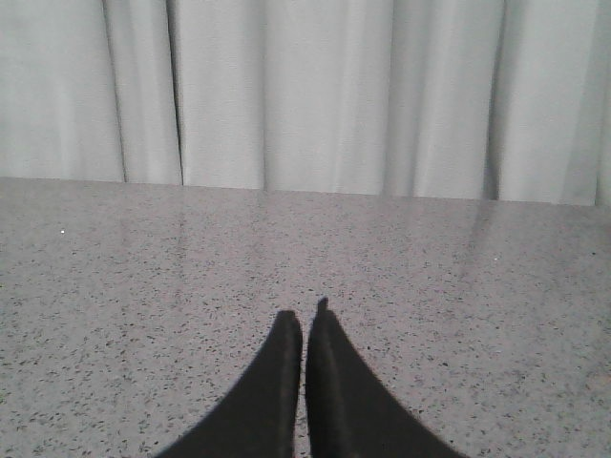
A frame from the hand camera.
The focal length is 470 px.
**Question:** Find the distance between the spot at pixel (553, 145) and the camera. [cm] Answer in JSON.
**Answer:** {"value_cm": 60.4}

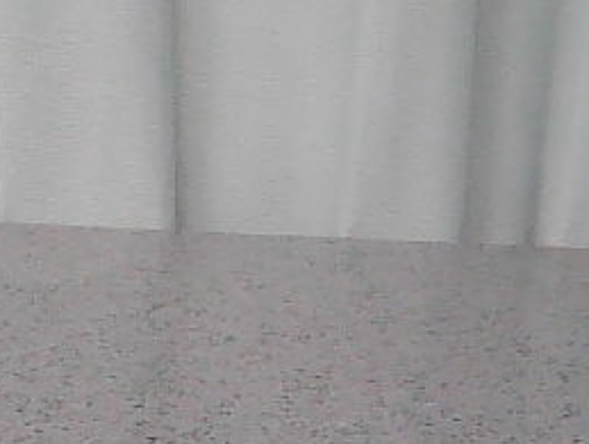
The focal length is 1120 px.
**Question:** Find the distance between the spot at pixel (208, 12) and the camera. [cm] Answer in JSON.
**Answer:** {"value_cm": 61.6}

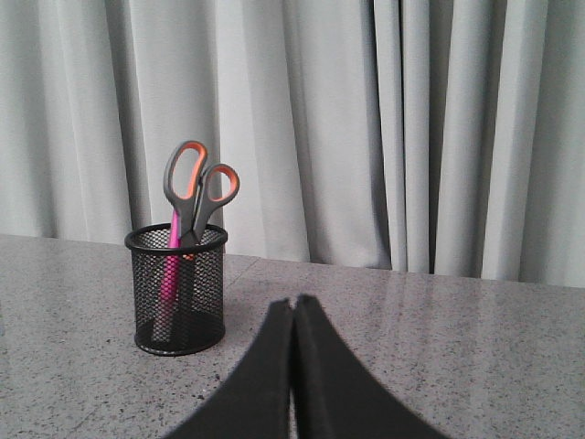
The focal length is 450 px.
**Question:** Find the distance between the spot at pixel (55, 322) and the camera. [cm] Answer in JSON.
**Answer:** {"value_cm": 44.3}

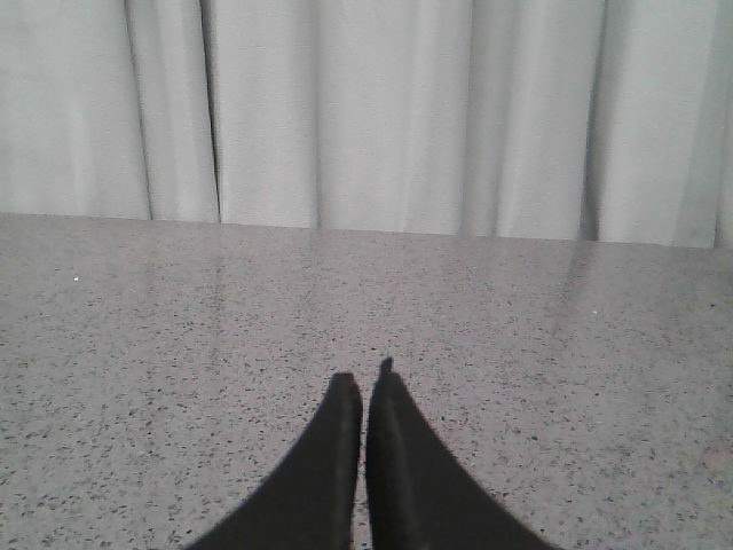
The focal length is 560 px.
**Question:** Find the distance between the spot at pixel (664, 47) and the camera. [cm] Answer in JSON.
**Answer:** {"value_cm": 56.5}

